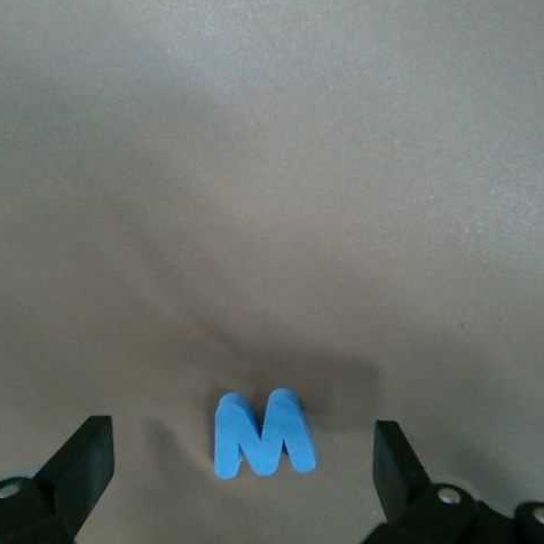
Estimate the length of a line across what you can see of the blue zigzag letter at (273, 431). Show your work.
Actual size ≈ 3.4 cm
Edges: (215, 437), (307, 429)
Apparent size = √((307 - 215)² + (437 - 429)²) = 92 px
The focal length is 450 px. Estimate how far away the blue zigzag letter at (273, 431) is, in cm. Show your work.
Distance from the camera = focal length · actual size / apparent size = 450 · 3.4 / 92 = 16.6 cm
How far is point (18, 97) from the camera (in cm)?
14.9
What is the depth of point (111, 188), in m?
0.154
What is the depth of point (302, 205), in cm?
15.2
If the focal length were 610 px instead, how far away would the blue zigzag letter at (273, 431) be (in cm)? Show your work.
Distance from the camera = focal length · actual size / apparent size = 610 · 3.4 / 92 = 22.5 cm
